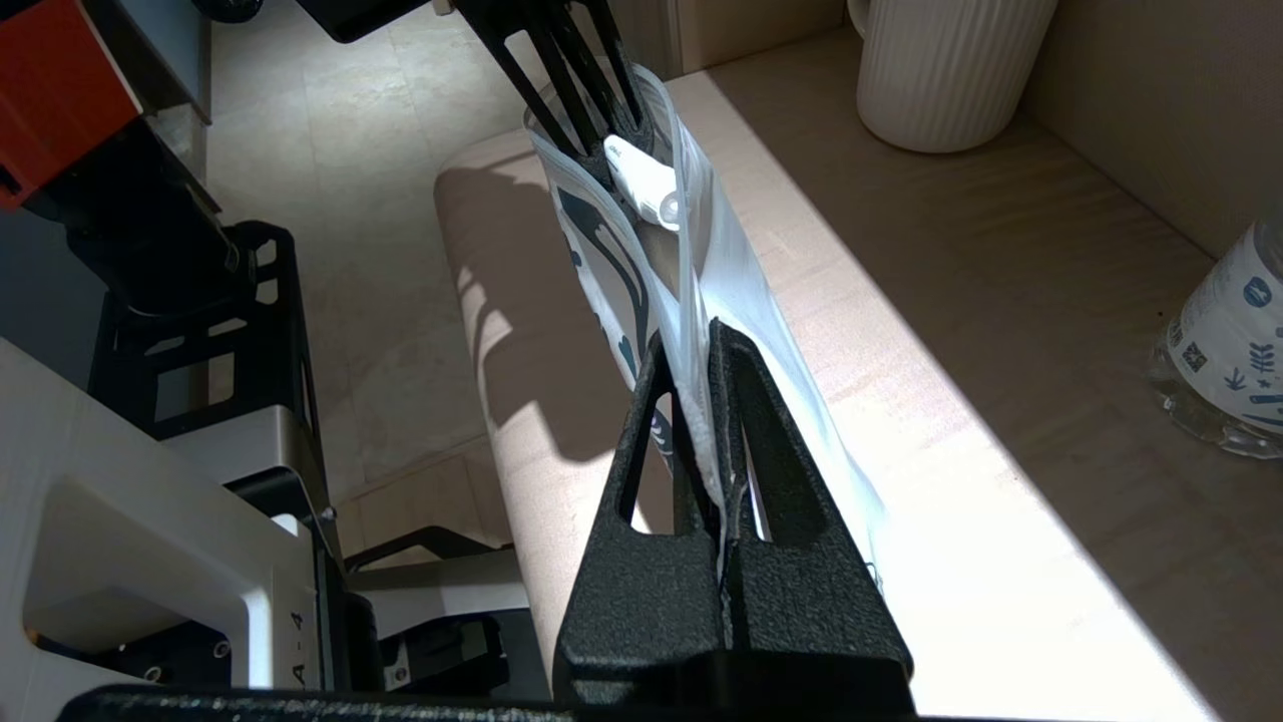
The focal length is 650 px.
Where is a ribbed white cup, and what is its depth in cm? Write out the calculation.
Position in the image: (948, 70)
Edges: (858, 77), (1028, 77)
Apparent size = 1028 − 858 = 170 px
True size ≈ 8.9 cm
Distance = focal length × true size ÷ apparent size = 650 × 8.9 ÷ 170 = 34.0 cm
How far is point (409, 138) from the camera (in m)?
1.888
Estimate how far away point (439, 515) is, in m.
1.145
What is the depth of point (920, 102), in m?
0.353
